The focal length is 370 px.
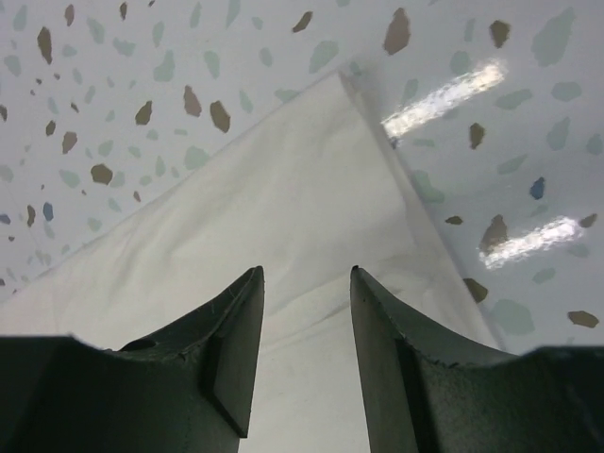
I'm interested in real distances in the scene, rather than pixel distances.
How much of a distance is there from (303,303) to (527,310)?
5.10 inches

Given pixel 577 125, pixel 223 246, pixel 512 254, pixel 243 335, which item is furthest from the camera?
pixel 223 246

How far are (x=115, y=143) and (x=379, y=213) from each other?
0.647 feet

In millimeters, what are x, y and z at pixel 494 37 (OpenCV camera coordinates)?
(90, -95, 180)

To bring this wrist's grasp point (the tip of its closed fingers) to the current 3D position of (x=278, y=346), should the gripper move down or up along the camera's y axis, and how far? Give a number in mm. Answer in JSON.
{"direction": "down", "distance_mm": 61}

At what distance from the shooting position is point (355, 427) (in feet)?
0.816

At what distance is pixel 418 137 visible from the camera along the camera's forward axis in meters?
0.200

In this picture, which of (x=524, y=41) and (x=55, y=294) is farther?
(x=55, y=294)

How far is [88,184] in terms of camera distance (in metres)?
0.285

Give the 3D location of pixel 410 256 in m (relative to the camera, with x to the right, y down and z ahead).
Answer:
(0.058, 0.014, 0.214)

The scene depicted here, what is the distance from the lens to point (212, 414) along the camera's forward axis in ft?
0.240

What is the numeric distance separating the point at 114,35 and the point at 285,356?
249 millimetres

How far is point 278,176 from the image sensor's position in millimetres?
231

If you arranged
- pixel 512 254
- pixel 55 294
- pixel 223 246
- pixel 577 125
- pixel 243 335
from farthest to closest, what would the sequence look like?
1. pixel 55 294
2. pixel 223 246
3. pixel 512 254
4. pixel 577 125
5. pixel 243 335

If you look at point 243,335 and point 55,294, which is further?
point 55,294

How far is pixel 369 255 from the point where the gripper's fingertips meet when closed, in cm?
8.2

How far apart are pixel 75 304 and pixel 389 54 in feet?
1.031

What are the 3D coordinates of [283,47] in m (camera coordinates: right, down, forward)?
(-0.015, -0.107, 0.215)

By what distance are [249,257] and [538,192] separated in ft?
0.566

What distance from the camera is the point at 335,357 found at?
0.798 feet

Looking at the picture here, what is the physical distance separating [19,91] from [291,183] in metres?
0.240

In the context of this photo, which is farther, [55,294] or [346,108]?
[55,294]

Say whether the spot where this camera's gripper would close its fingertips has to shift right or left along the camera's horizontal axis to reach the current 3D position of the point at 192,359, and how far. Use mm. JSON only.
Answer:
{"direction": "left", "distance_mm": 18}

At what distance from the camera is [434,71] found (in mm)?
191

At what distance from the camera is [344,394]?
0.808ft

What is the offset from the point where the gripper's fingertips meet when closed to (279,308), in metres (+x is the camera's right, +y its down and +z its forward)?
(-0.019, 0.033, 0.100)

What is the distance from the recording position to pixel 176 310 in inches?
11.05
